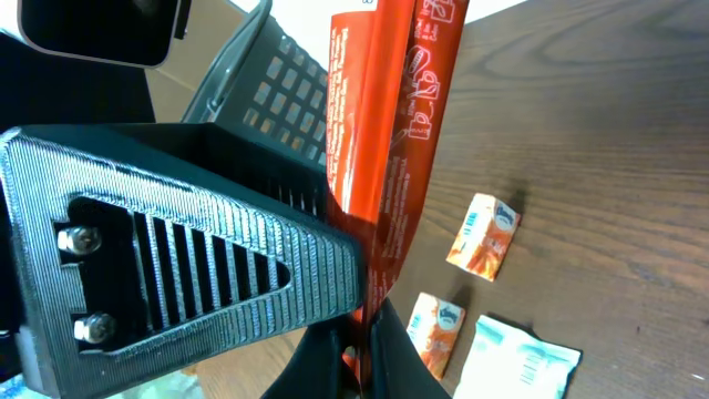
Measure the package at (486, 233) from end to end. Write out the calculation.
Actual size: about 7.3 cm
Edge pixels: (469, 272), (500, 201)
Apparent size = sqrt((500 - 469)^2 + (272 - 201)^2) = 77 px
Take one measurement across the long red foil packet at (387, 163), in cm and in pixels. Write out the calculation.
Actual size: about 2.3 cm
Edge pixels: (327, 150), (429, 172)
Apparent size = sqrt((429 - 327)^2 + (172 - 150)^2) = 104 px
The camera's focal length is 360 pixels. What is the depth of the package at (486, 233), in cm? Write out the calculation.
Distance = focal length * actual size / apparent size = 360 * 7.3 / 77 = 34.1 cm
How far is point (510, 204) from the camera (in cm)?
38.0
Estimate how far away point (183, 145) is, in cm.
12.0
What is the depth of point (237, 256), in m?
0.076
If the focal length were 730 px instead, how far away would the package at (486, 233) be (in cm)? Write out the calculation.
Distance = focal length * actual size / apparent size = 730 * 7.3 / 77 = 69.2 cm
